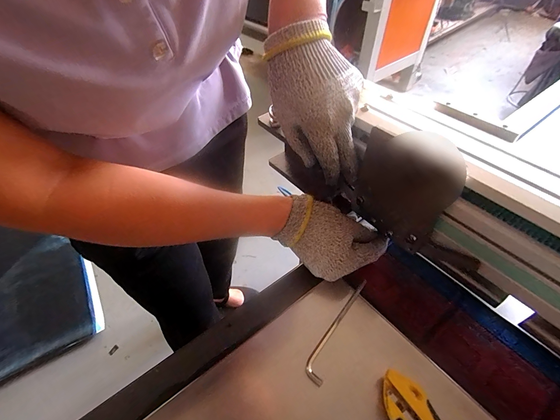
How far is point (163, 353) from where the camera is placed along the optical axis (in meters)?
0.985

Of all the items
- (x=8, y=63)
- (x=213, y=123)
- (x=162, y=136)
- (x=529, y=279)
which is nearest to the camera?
(x=8, y=63)

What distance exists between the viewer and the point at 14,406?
0.836 metres

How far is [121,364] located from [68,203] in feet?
3.083

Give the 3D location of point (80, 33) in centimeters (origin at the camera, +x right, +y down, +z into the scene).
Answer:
(-11.3, -10.0, 16.5)

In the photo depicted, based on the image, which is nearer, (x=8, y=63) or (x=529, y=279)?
(x=8, y=63)

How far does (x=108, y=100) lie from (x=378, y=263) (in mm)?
309

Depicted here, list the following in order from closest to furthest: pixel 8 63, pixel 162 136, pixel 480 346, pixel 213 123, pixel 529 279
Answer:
pixel 8 63 → pixel 529 279 → pixel 480 346 → pixel 162 136 → pixel 213 123

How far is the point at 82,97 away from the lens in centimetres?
19.3

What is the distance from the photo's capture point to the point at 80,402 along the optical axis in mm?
830

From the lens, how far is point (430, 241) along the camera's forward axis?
0.976 ft

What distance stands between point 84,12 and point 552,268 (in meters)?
0.357

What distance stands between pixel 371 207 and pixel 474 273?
0.120 meters

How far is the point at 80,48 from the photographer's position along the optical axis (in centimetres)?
17.1

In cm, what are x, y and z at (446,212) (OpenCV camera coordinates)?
(15.9, 0.3, 27.6)

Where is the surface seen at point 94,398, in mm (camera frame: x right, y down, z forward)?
(-576, 588, 838)

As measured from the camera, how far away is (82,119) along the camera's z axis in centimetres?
20.8

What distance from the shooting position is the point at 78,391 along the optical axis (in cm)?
86.2

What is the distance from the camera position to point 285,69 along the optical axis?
265 millimetres

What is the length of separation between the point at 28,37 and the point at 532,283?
382 mm

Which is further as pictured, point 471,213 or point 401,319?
point 401,319

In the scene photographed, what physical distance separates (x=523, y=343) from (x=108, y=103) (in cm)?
42.2

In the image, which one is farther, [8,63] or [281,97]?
[281,97]
